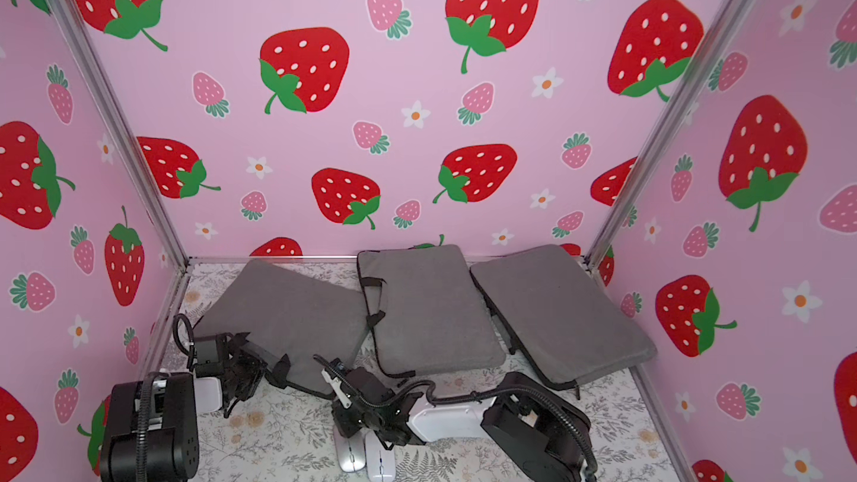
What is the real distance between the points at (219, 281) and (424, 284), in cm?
56.1
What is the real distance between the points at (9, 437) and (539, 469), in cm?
79.0
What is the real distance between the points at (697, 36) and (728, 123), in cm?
18.9
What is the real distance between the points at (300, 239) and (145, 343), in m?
0.486
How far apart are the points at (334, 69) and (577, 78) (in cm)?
50.5
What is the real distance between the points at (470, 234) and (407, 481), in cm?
68.3
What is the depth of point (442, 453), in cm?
89.2
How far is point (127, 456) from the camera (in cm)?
48.3
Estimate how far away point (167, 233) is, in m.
1.167
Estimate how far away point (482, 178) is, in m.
1.079
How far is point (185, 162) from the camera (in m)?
1.042
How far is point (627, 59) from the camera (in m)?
0.866
